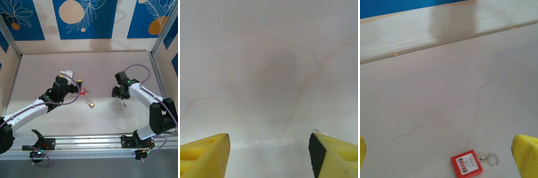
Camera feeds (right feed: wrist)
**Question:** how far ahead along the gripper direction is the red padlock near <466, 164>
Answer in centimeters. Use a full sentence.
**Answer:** The red padlock near <466, 164> lies ahead of the gripper tips, along the gripper axis, by 10.1 cm.

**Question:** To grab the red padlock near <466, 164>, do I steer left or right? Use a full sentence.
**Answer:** The lateral correction needed for the red padlock near <466, 164> is to the right.

